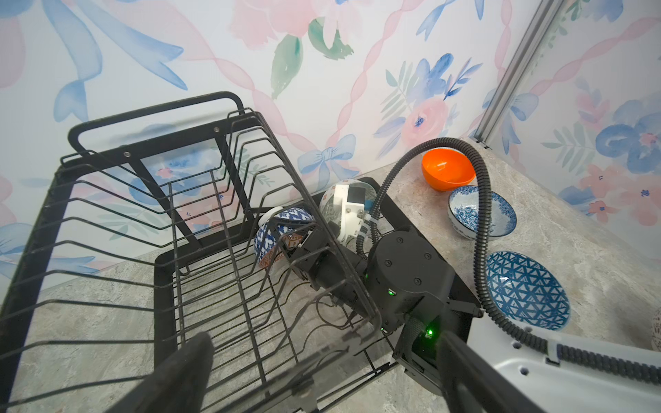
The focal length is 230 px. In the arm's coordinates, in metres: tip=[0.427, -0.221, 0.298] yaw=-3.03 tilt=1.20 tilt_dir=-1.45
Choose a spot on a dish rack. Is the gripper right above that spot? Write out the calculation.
Dish rack: at (107, 157)
Going straight down, the gripper lands at: (324, 361)
Offset right in the image ~ -0.227 m
Offset up in the image ~ 0.179 m
Image right, in the arm's axes = (cos(yaw), sin(yaw)) = (cos(-3.03), sin(-3.03)) = (-0.994, -0.111)
Image up, in the arm's axes = (-sin(yaw), cos(yaw)) = (0.111, -0.994)
Move = offset right * image right + offset up * image up = -0.227 * (-0.994, -0.111) + 0.179 * (0.111, -0.994) = (0.246, -0.153) m
New position = tip + move = (0.427, -0.221) + (0.246, -0.153) = (0.673, -0.374) m
Distance to move = sqrt(0.246**2 + (-0.153)**2) = 0.290 m
Lined up (within 0.02 m)? 0.290 >= 0.02, so no
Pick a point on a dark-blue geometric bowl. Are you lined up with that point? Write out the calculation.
Dark-blue geometric bowl: at (526, 289)
Going straight down, the gripper lands at: (324, 361)
Offset right in the image ~ 0.329 m
Offset up in the image ~ 0.139 m
Image right, in the arm's axes = (cos(yaw), sin(yaw)) = (cos(-3.03), sin(-3.03)) = (-0.994, -0.111)
Image up, in the arm's axes = (-sin(yaw), cos(yaw)) = (0.111, -0.994)
Move = offset right * image right + offset up * image up = 0.329 * (-0.994, -0.111) + 0.139 * (0.111, -0.994) = (-0.312, -0.175) m
New position = tip + move = (0.427, -0.221) + (-0.312, -0.175) = (0.115, -0.396) m
Distance to move = sqrt((-0.312)**2 + (-0.175)**2) = 0.358 m
Lined up (within 0.02 m)? 0.358 >= 0.02, so no
